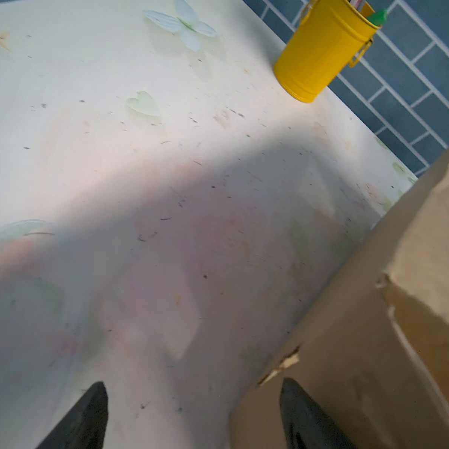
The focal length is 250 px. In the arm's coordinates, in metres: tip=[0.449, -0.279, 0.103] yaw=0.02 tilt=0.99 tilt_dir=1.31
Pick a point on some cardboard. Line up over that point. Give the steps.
Cardboard: at (442, 318)
Spot straight below the gripper: (135, 387)
Gap right in the picture ≈ 0.048 m
Gap up in the picture ≈ 0.016 m
Picture right, in the arm's axes = (cos(yaw), sin(yaw)) = (cos(0.02), sin(0.02)) = (1.000, 0.020)
Picture up, in the arm's axes = (-sin(yaw), cos(yaw)) = (-0.020, 1.000)
Move = gap right * picture right + gap up * picture up = 0.048 * (1.000, 0.020) + 0.016 * (-0.020, 1.000) = (0.048, 0.017) m
New position = tip + move = (0.449, -0.279) + (0.048, 0.017) = (0.497, -0.262) m
Distance to move = sqrt(0.048^2 + 0.017^2) = 0.051 m
Lined up before moving (within 0.02 m)? 0.051 >= 0.02, so no
